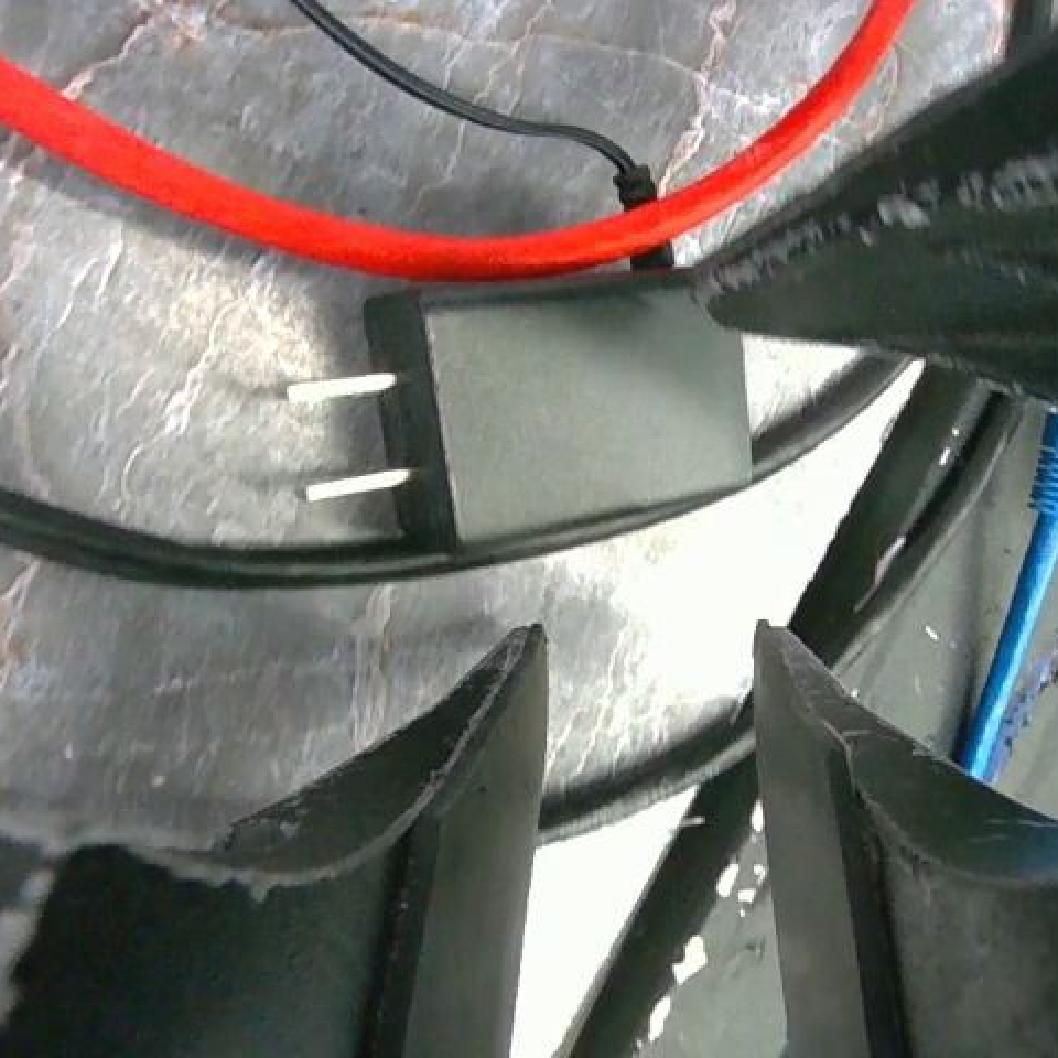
1. gripper aperture needed for the black adapter?
3.3 cm
2. How much length does the black adapter have?
5.3 cm
